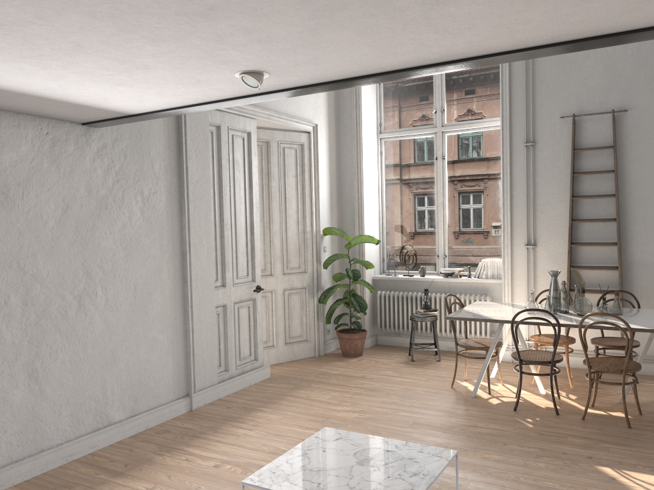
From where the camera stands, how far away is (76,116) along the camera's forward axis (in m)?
3.94

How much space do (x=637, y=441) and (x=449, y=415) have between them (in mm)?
1407

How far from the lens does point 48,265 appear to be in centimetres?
398

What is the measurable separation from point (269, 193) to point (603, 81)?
12.7ft

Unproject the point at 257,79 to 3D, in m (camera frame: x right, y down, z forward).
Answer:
(-0.36, -0.88, 2.92)

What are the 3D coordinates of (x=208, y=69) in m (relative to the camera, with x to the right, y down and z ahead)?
(-0.60, -0.91, 2.84)

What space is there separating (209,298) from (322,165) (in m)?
2.64

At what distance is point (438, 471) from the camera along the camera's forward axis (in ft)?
9.48

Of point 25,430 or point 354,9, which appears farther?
point 25,430

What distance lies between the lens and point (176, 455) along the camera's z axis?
13.6 ft

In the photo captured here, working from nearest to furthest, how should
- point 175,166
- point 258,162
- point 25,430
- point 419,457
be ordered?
point 419,457, point 25,430, point 175,166, point 258,162

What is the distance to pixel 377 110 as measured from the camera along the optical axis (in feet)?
25.7

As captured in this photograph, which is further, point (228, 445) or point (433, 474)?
point (228, 445)

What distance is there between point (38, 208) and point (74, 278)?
1.88ft

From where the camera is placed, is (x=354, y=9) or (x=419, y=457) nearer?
(x=354, y=9)

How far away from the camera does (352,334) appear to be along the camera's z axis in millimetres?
6967

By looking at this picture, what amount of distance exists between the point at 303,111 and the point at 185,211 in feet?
8.09

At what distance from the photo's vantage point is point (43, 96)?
3.32 meters

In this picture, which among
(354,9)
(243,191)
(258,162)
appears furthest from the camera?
(258,162)

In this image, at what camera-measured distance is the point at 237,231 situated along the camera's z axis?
19.1 ft

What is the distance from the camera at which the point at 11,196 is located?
3.75m

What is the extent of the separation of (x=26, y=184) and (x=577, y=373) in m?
5.51

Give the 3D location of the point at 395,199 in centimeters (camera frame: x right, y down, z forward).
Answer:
(94, -70, 782)
